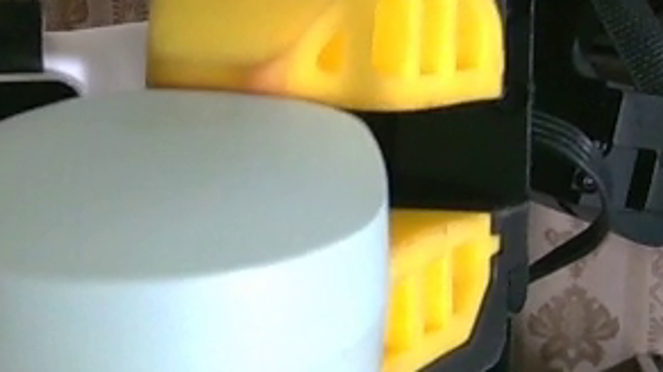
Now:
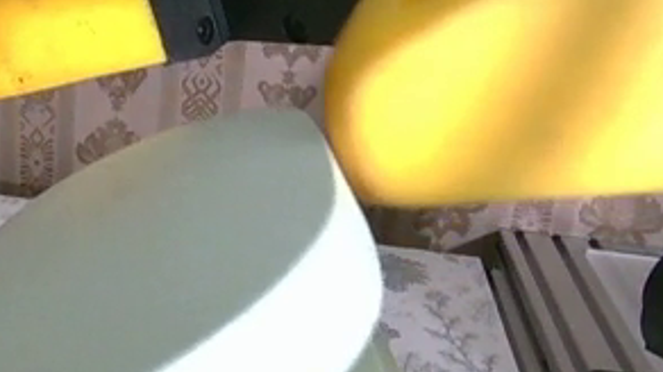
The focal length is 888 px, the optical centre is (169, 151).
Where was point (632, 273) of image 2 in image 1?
out of view
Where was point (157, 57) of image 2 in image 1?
moved
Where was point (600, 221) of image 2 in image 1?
out of view
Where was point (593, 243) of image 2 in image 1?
out of view
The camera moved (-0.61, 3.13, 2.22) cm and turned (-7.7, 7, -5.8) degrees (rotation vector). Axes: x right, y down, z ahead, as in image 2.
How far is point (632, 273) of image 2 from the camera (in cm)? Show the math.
Same point in image 1: out of view, so can't triangulate
Depth ≈ 67.1 cm
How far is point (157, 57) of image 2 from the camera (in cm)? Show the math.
Same point in image 1: it moved, so can't triangulate
Depth ≈ 17.7 cm
